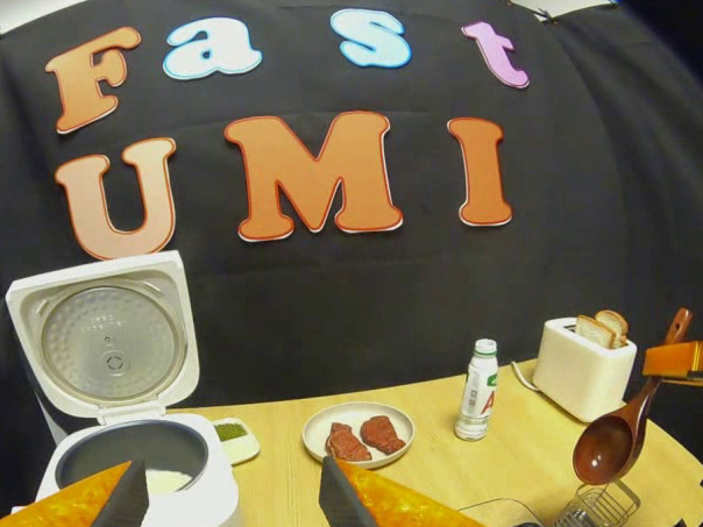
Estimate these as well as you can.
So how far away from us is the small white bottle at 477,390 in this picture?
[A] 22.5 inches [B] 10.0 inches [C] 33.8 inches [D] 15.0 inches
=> [A]
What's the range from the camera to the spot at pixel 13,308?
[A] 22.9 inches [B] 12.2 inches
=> [B]
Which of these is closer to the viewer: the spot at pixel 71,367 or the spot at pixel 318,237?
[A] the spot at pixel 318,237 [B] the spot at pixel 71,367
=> [B]
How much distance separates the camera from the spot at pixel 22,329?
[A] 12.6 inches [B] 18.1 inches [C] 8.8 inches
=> [A]
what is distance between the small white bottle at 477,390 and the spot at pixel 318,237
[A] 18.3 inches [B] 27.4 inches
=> [A]
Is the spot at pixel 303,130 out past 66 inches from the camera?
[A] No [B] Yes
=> [A]
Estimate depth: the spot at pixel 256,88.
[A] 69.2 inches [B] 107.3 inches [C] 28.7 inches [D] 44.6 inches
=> [C]
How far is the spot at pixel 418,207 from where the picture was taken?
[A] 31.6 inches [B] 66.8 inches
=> [A]
